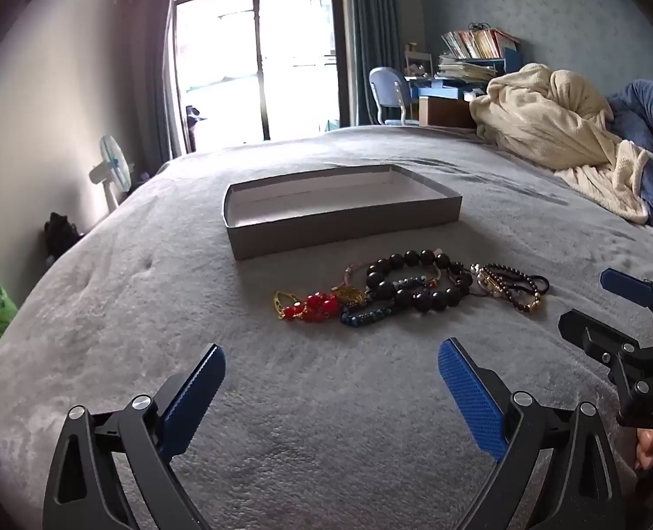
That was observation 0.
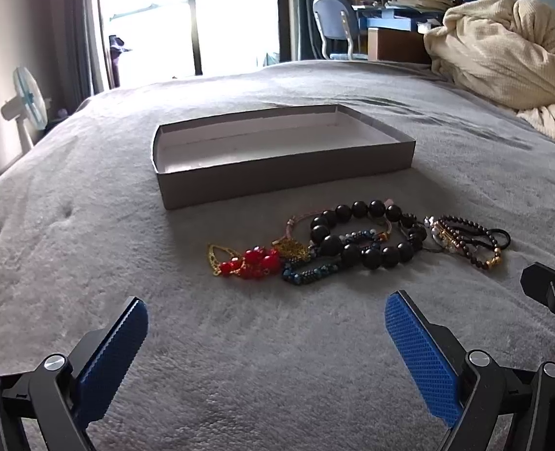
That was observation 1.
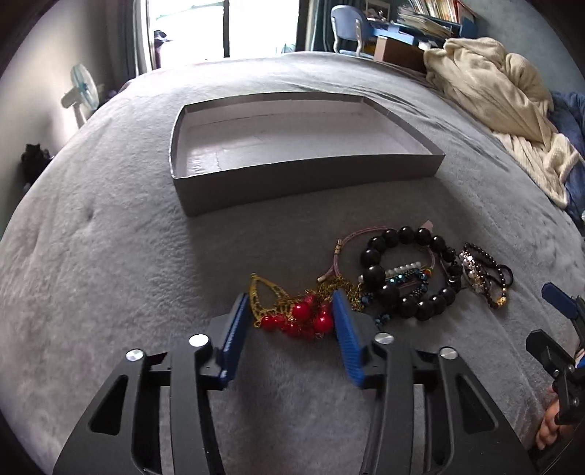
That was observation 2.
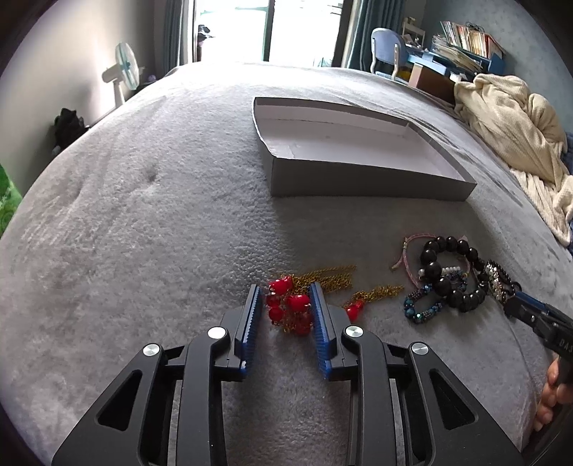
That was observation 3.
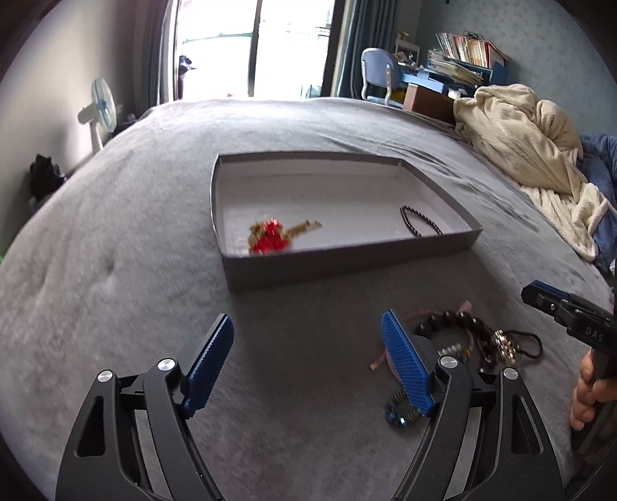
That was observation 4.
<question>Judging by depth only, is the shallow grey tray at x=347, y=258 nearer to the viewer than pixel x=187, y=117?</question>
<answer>yes</answer>
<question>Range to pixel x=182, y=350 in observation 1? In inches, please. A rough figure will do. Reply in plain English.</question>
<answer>That's 5 inches.</answer>
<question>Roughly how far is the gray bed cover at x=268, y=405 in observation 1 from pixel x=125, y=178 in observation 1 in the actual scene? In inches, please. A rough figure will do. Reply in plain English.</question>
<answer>Around 12 inches, point to point.</answer>
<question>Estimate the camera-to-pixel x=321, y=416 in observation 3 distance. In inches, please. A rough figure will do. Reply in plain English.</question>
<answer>About 3 inches.</answer>
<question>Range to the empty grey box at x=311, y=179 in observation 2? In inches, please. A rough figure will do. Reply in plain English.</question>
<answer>The empty grey box at x=311, y=179 in observation 2 sits about 7 inches away.</answer>
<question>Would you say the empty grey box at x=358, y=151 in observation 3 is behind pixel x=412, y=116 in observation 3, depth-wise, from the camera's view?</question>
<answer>no</answer>
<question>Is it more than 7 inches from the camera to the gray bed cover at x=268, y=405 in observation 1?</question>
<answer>no</answer>
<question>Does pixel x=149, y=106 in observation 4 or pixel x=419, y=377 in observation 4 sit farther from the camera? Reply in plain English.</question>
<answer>That would be pixel x=149, y=106 in observation 4.</answer>
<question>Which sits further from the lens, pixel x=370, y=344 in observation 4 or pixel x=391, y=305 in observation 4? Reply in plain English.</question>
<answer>It would be pixel x=391, y=305 in observation 4.</answer>
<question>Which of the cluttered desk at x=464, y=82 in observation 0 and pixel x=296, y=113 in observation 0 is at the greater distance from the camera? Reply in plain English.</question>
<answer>Pixel x=296, y=113 in observation 0 is deeper.</answer>
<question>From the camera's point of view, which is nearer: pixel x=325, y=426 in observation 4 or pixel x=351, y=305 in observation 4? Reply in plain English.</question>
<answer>Pixel x=325, y=426 in observation 4, I think.</answer>
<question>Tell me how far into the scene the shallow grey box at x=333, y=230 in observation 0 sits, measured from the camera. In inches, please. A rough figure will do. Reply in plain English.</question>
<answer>Estimated at 11 inches.</answer>
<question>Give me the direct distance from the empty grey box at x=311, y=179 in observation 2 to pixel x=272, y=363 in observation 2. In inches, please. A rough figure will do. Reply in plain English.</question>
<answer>It's about 5 inches.</answer>
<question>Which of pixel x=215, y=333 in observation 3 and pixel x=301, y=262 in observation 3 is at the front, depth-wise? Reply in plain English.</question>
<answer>Pixel x=215, y=333 in observation 3 is the nearer one.</answer>
